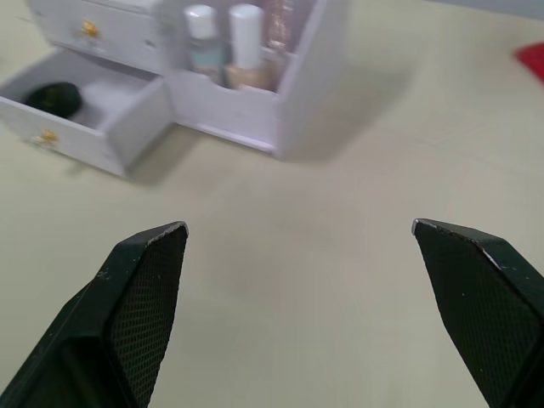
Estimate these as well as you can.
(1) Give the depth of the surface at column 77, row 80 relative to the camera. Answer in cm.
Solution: 37.8cm
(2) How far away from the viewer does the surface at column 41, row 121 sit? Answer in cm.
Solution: 29.6cm
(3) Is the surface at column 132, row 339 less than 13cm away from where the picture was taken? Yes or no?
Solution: Yes
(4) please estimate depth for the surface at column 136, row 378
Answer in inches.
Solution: 2.5in
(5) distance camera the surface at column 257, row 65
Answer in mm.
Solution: 298mm
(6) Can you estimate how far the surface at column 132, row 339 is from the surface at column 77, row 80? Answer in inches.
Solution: 15.9in
